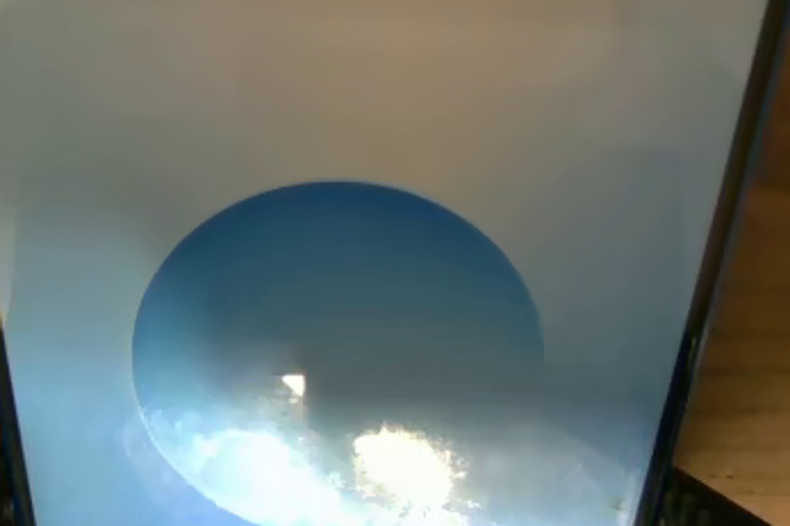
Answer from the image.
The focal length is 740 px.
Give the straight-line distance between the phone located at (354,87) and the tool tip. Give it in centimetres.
~5.6 centimetres
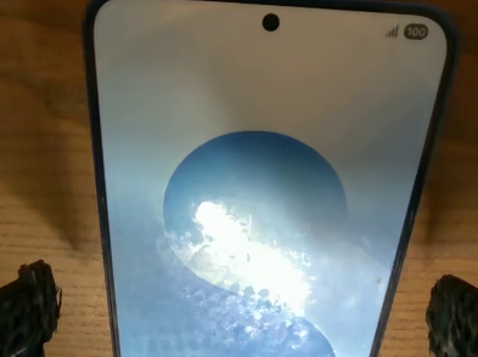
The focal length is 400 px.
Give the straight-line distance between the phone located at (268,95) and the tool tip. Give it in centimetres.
~4.9 centimetres
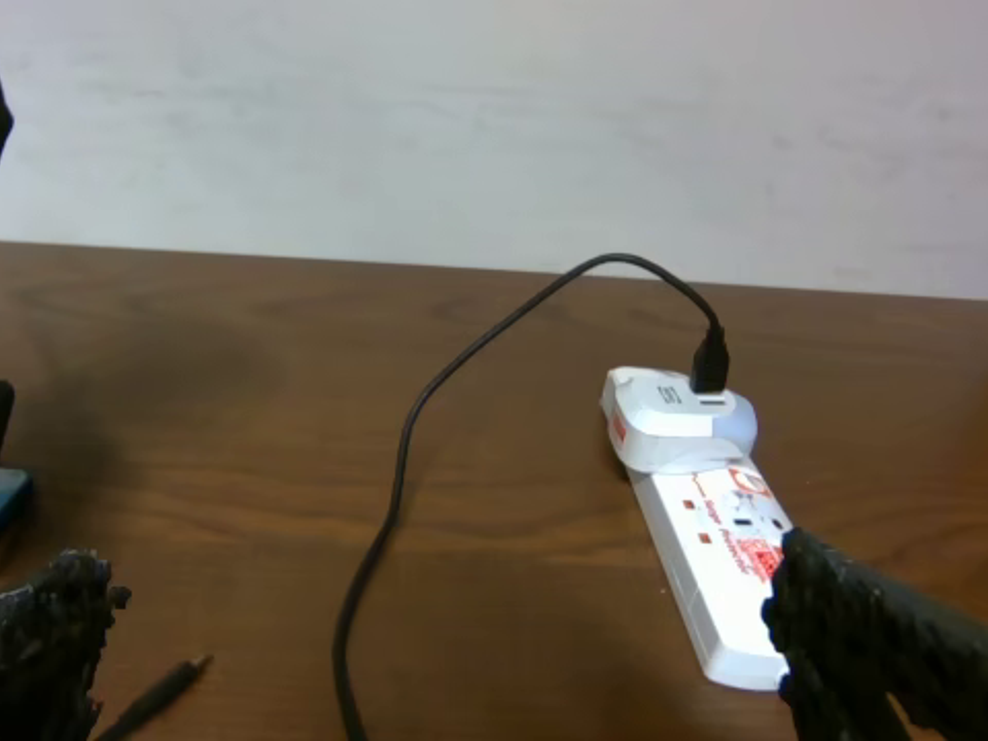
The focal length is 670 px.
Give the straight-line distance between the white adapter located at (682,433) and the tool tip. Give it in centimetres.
~27.9 centimetres
